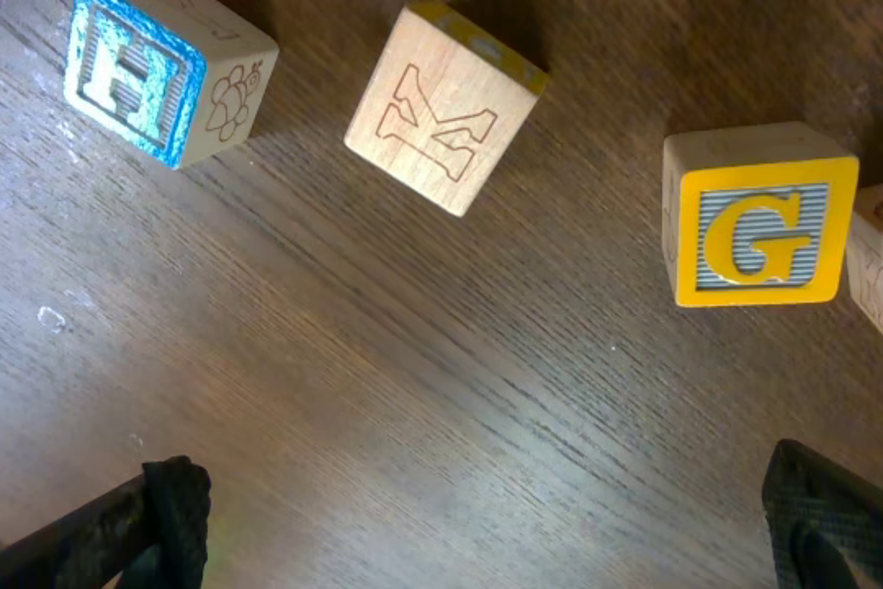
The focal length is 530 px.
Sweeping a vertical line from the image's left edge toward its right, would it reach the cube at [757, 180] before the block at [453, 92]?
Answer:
no
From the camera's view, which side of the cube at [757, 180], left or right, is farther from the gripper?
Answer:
right
